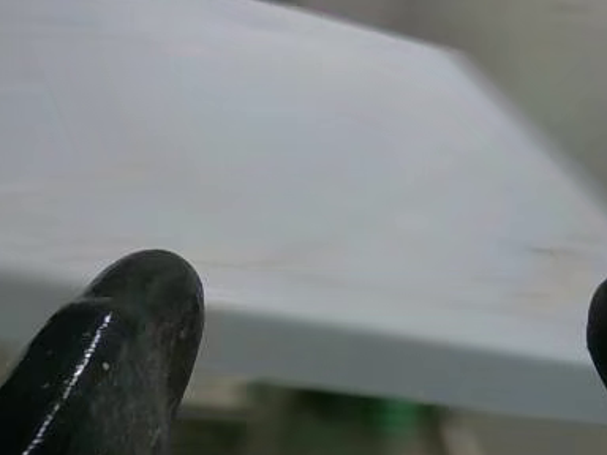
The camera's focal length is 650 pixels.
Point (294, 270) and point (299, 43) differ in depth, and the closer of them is point (294, 270).
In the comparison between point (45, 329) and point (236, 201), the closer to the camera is point (45, 329).
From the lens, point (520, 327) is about 13 in away.
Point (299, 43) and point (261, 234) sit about 21 in from each other.
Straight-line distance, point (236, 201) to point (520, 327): 7 in.
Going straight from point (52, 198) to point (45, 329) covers 11 in.
